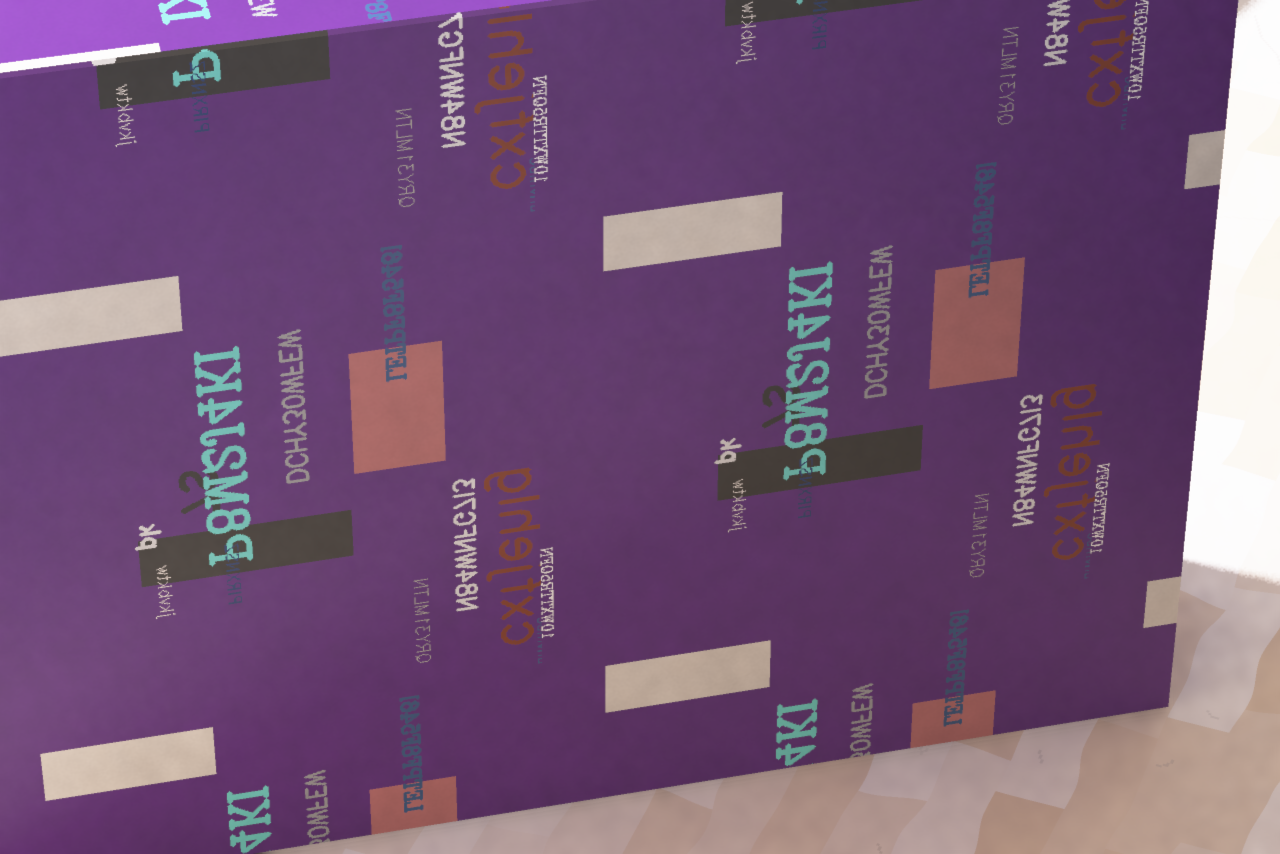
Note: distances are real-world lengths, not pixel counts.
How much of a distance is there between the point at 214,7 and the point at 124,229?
0.05 m

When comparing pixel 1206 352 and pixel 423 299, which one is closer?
pixel 423 299

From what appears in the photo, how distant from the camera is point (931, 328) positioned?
0.99 meters

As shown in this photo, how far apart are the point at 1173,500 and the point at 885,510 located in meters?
0.07

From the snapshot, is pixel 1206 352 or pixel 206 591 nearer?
pixel 206 591

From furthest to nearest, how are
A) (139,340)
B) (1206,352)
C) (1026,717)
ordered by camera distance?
1. (1206,352)
2. (1026,717)
3. (139,340)

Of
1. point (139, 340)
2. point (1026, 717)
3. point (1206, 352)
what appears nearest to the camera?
point (139, 340)

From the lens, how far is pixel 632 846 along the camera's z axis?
3.444 feet

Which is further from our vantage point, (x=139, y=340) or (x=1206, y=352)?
(x=1206, y=352)

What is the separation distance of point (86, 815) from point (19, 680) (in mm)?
43

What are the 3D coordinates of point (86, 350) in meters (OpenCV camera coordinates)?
(-0.109, -0.015, 0.948)

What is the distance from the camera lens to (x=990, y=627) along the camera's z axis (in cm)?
105.4

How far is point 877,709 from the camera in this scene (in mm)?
1062

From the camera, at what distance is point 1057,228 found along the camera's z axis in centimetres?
98.5

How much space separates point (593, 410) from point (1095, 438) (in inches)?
4.43

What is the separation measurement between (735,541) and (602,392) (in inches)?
2.14

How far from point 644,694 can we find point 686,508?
52 mm

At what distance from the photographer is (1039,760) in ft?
3.51

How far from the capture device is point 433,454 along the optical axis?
98.6 cm

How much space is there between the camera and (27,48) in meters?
0.91

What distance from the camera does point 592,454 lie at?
3.266 feet

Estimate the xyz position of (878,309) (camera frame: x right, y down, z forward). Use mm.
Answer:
(49, -24, 988)

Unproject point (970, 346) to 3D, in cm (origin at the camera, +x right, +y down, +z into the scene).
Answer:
(6.8, -1.7, 100.0)
